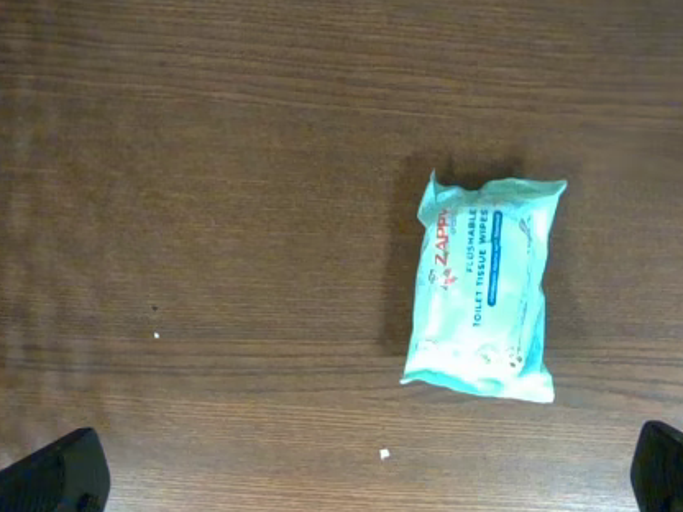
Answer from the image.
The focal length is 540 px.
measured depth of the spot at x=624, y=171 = 12 inches
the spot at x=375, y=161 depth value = 13 inches
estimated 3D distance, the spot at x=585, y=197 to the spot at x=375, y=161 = 5 inches
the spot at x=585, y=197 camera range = 12 inches
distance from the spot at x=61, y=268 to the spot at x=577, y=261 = 12 inches
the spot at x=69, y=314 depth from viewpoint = 13 inches
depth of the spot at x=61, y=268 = 13 inches
